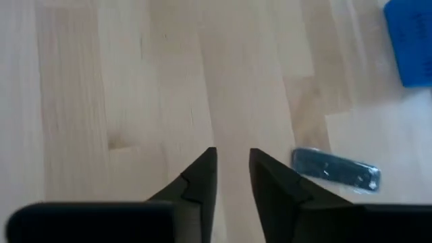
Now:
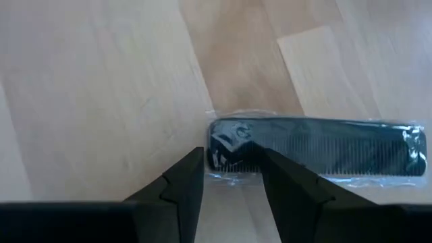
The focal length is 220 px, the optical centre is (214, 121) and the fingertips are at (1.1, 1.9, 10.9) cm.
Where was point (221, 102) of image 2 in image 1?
[299, 141]
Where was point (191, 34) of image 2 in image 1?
[289, 106]
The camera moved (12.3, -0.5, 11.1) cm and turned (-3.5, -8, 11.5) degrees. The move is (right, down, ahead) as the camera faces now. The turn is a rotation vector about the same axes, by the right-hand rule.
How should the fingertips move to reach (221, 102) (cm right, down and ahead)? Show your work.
Match in image 1: (299, 141)
Lens distortion: small
With the camera's turn undone = (299, 141) rotated by (3.5, 8, -11.5) degrees = (337, 107)
Disparity in x = 337 − 221 = 116 px
Pixels from centre = 337 − 214 = 123 px
Depth = (focal length × move right − pixels from centre × move ahead) ÷ disparity = (220 × 12.3 − 123 × 11.1) ÷ 116 = (2706 − 1365.3) ÷ 116 = 1340.7 ÷ 116 = 11.6 cm
Right of the camera = (x − centre x) × depth ÷ focal length = (221 − 214) × 11.6 ÷ 220 = 0.4 cm
Down from the camera = (y − centre y) × depth ÷ focal length = (102 − 121) × 11.6 ÷ 220 = -1.0 cm
From the fingertips = (right, down, depth) − fingertips = (0.4, -1.0, 11.6) − (1.1, 1.9, 10.9) = (-0.7, -2.9, 0.7) cm
Between the fingers? no
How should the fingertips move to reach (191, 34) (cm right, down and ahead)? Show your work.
Match in image 1: (289, 106)
Lens distortion: small
With the camera's turn undone = (289, 106) rotated by (3.5, 8, -11.5) degrees = (320, 72)
Disparity in x = 320 − 191 = 129 px
Pixels from centre = 320 − 214 = 106 px
Depth = (focal length × move right − pixels from centre × move ahead) ÷ disparity = (220 × 12.3 − 106 × 11.1) ÷ 129 = (2706 − 1176.6) ÷ 129 = 1529.4 ÷ 129 = 11.9 cm
Right of the camera = (x − centre x) × depth ÷ focal length = (191 − 214) × 11.9 ÷ 220 = -1.2 cm
Down from the camera = (y − centre y) × depth ÷ focal length = (34 − 121) × 11.9 ÷ 220 = -4.7 cm
From the fingertips = (right, down, depth) − fingertips = (-1.2, -4.7, 11.9) − (1.1, 1.9, 10.9) = (-2.3, -6.6, 1.0) cm
Between the fingers? no
